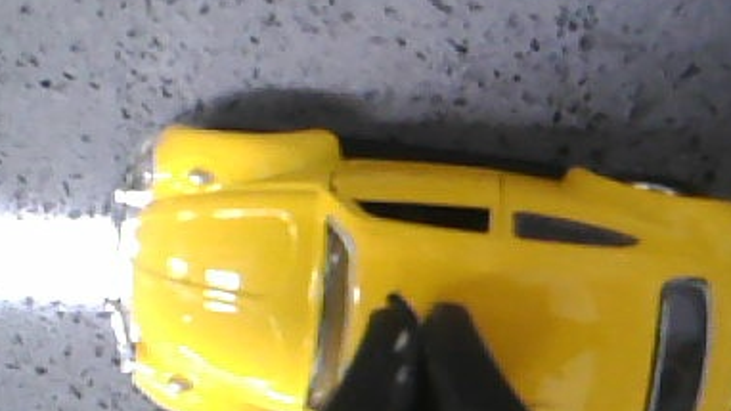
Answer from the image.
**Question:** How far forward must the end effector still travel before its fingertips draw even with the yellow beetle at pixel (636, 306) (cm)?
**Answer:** 1.6 cm

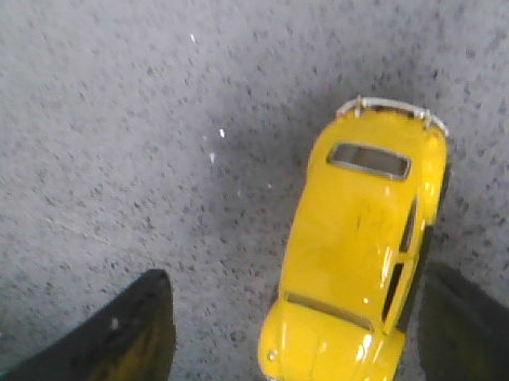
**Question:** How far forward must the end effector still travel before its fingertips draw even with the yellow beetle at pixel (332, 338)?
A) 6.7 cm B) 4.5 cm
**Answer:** B

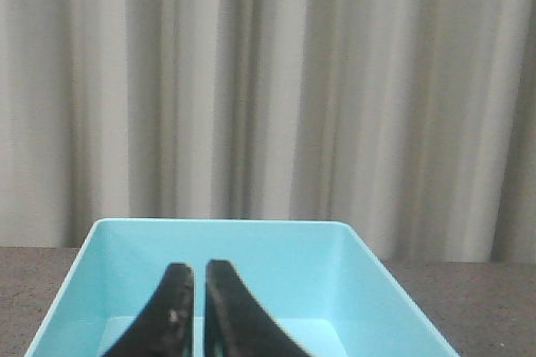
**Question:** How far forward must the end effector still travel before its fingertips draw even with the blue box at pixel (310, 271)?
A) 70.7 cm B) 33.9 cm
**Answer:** B

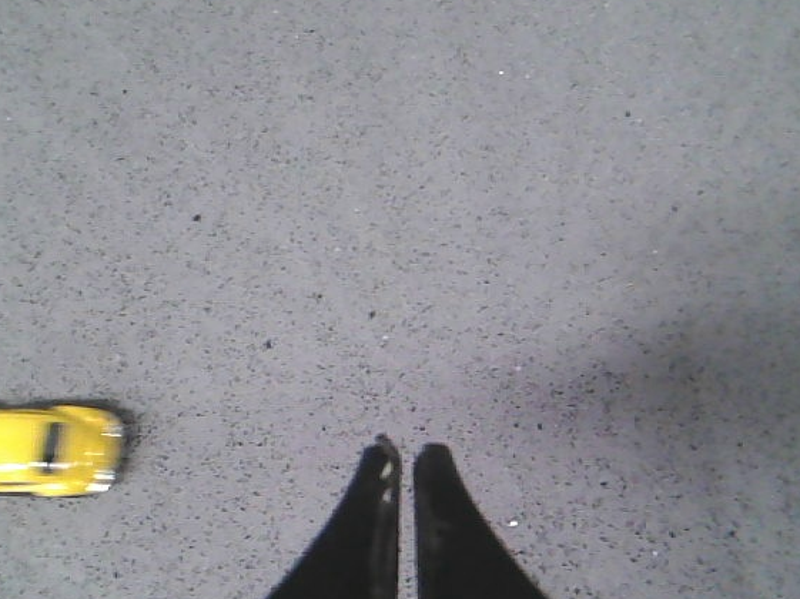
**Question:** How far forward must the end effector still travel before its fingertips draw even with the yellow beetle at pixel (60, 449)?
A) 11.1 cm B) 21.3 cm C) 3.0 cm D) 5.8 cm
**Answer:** B

